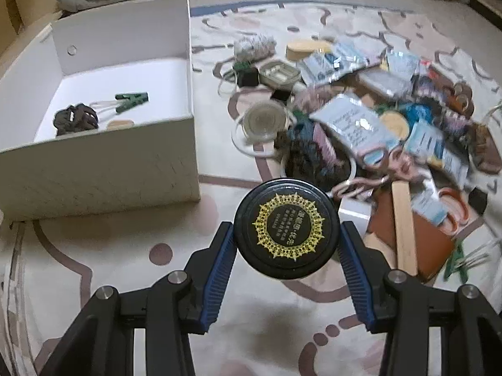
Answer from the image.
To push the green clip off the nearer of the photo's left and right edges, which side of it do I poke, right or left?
right
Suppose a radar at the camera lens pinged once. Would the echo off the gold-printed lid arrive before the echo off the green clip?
yes
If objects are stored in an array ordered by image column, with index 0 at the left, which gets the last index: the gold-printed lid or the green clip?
the gold-printed lid
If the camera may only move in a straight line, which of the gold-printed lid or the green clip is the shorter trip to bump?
the gold-printed lid
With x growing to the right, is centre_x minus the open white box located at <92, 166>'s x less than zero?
no
